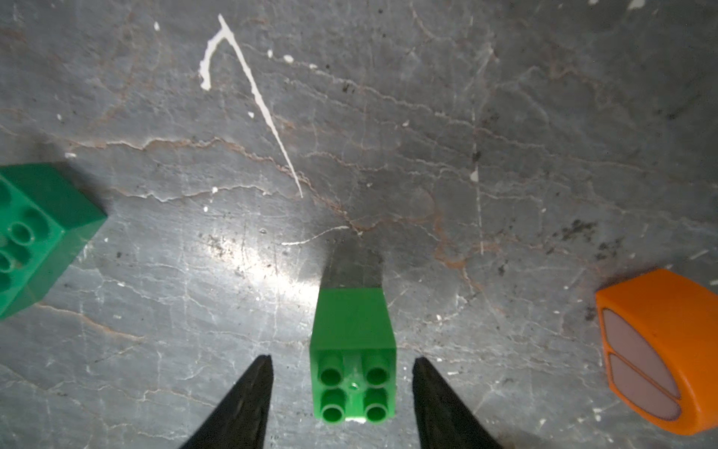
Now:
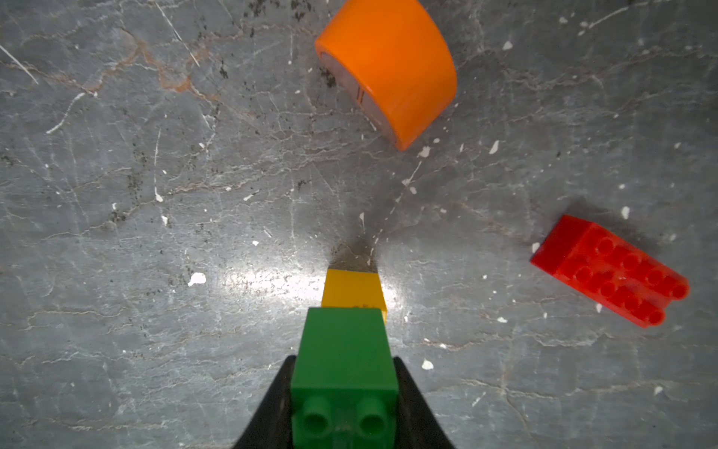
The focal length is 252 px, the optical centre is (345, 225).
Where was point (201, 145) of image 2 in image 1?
[438, 317]
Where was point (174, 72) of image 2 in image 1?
[454, 249]
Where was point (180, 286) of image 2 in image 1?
hidden
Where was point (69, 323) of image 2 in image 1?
[193, 410]
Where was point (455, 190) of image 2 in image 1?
[632, 431]
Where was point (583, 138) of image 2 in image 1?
out of view
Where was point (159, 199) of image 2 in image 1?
hidden
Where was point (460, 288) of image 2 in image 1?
out of view
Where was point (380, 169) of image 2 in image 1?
[583, 394]
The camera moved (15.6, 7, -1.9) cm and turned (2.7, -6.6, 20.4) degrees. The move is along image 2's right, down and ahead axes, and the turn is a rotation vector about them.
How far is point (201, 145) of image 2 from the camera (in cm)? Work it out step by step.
Same point in image 1: (438, 317)
Lens distortion: small
Without the rotation = (438, 317) rotated by (-2.7, 6.6, -20.4) degrees = (505, 290)
Disparity in x = 505 − 201 = 304 px
Pixels from centre = 505 − 345 = 160 px
Depth = (focal length × move right − pixels from centre × move ahead) ÷ disparity = (252 × 15.6 − 160 × (-1.9)) ÷ 304 = (3931.2 − (-304)) ÷ 304 = 4235.2 ÷ 304 = 13.9 cm
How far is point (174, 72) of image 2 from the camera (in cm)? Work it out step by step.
Same point in image 1: (454, 249)
Lens distortion: small, but non-square pixels can throw off triangulation
Estimated depth ≈ 13.2 cm
